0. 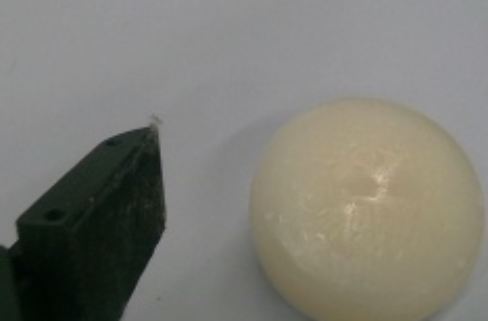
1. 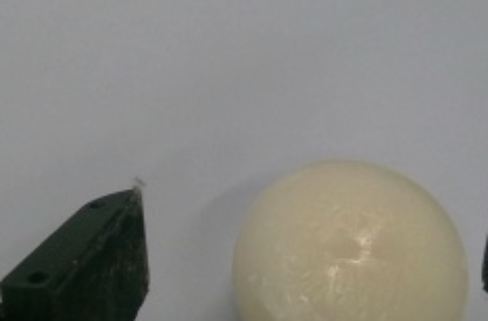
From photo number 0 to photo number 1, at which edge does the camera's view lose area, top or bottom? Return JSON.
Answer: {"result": "bottom"}
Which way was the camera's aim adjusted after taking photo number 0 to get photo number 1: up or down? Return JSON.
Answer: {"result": "up"}
